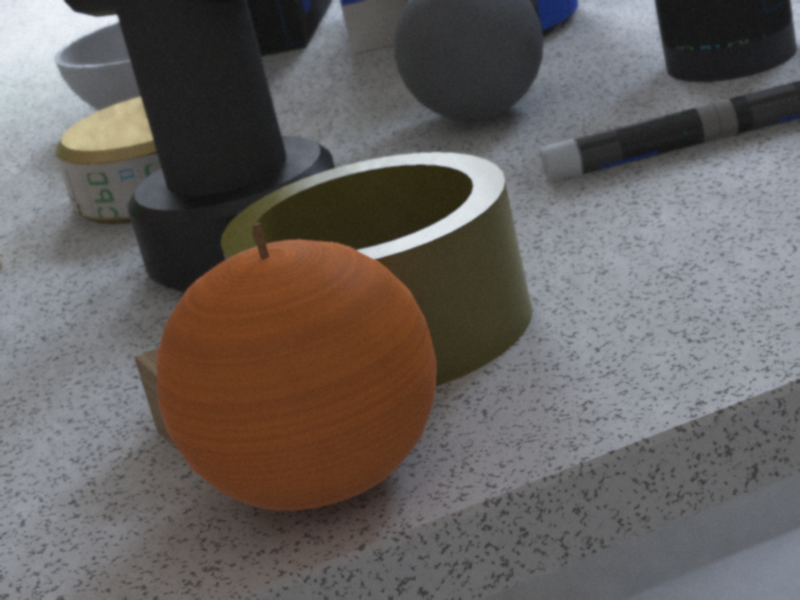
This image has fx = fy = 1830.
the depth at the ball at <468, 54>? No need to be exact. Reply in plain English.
From the look of it, the ball at <468, 54> is 787 millimetres from the camera.
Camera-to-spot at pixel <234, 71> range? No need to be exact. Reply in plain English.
The camera is separated from the spot at pixel <234, 71> by 690 millimetres.
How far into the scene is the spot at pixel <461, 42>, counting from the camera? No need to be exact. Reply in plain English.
The z-distance from the camera to the spot at pixel <461, 42> is 786 millimetres.
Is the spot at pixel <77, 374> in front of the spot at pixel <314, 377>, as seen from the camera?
No.
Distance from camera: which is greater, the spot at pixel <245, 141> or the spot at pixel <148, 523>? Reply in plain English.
Of the spot at pixel <245, 141> and the spot at pixel <148, 523>, the one with the larger depth is the spot at pixel <245, 141>.
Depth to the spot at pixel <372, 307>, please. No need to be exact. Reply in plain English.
The spot at pixel <372, 307> sits 501 millimetres from the camera.
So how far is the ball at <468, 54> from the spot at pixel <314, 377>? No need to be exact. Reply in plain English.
The distance of the ball at <468, 54> from the spot at pixel <314, 377> is about 328 millimetres.
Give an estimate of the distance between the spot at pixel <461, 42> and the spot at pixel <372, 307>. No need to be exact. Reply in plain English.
The segment joining the spot at pixel <461, 42> and the spot at pixel <372, 307> has a length of 308 millimetres.
